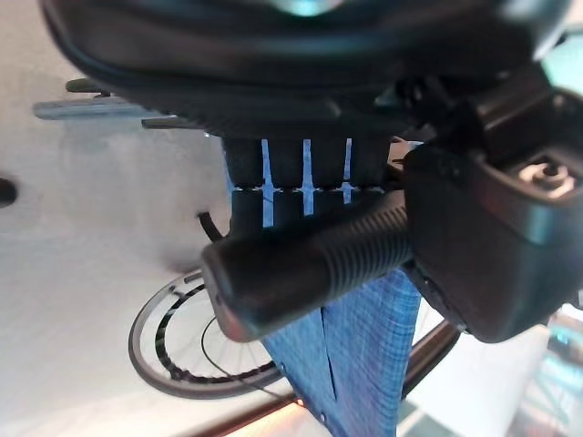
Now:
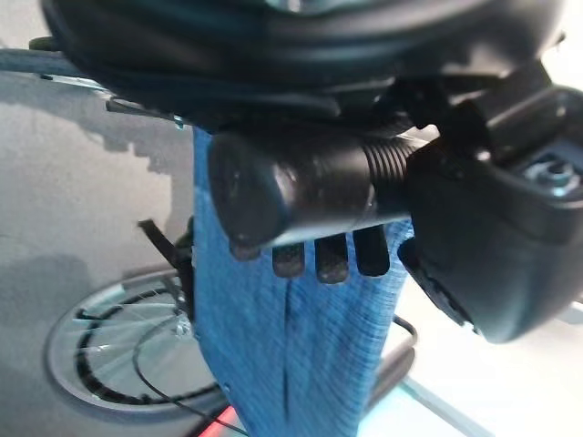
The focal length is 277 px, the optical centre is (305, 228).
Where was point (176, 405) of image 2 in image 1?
[240, 383]
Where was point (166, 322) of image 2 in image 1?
hidden
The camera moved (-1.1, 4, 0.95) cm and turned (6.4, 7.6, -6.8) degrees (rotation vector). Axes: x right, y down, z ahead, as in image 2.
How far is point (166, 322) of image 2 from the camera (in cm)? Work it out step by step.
In image 1: hidden, so can't triangulate
Depth by eye: about 65.4 cm
